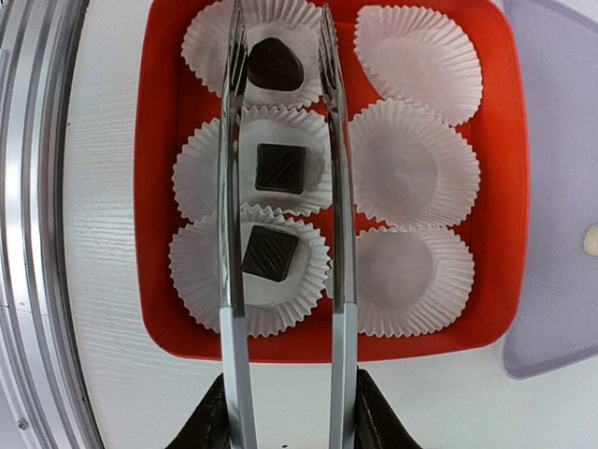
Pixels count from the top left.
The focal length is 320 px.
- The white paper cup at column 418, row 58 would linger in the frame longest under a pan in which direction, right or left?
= right
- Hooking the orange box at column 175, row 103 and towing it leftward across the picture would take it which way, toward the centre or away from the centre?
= away from the centre
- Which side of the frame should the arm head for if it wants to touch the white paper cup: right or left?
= right
